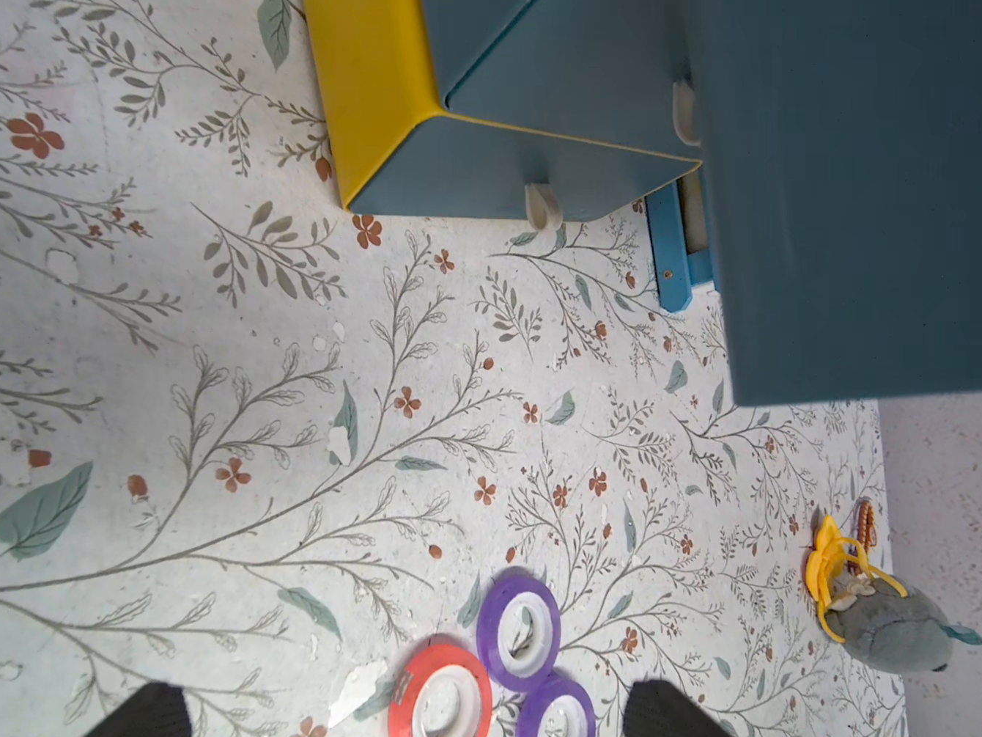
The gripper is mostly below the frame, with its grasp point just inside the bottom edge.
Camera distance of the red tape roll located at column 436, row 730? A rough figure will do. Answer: 9 inches
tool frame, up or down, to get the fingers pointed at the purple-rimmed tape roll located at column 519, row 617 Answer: down
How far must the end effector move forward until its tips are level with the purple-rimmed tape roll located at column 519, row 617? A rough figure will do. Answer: 5 inches
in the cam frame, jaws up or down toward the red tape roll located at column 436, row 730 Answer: down
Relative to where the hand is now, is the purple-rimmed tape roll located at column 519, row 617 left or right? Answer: right
